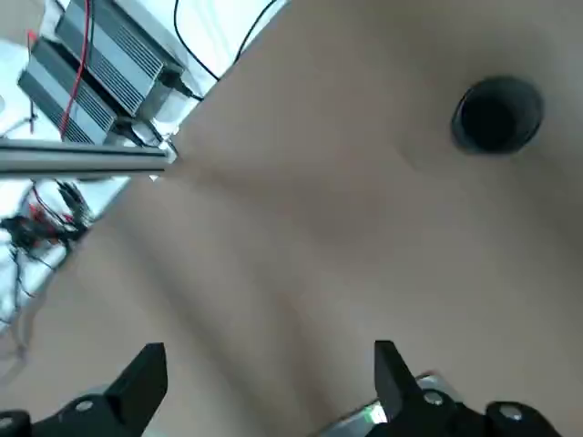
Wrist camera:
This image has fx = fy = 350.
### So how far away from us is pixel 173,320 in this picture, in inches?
29.0 in.

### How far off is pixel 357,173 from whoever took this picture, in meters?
0.564 m.

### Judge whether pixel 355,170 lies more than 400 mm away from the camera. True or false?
True.

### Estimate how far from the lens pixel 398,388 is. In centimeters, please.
10.5 cm.

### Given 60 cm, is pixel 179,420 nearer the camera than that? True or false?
False.

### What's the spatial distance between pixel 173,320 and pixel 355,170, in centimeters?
48.6 cm.

